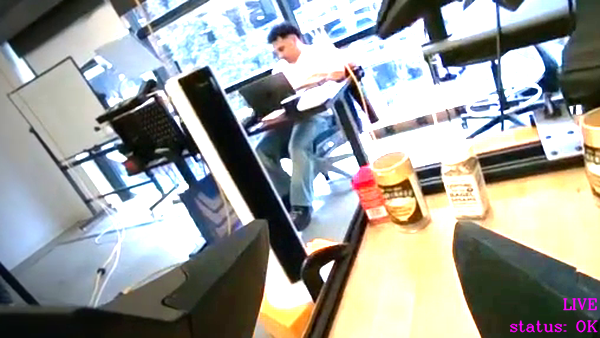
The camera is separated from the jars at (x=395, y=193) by 0.54 metres.
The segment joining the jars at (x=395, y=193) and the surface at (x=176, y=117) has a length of 1.92 metres.
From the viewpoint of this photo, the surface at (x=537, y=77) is 2.41 metres away.
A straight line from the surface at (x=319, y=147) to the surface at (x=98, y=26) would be 2.63 metres long.
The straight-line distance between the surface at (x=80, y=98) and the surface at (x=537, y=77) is 3.75 metres.
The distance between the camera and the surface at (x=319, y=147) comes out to 2.63 metres.
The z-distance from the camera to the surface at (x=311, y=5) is 3.23 metres.
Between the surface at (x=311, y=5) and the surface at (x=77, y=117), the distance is 2.40 metres.
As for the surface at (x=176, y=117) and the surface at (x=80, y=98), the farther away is the surface at (x=80, y=98).
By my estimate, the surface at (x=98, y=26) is 3.72 metres from the camera.
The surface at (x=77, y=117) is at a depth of 3.65 metres.
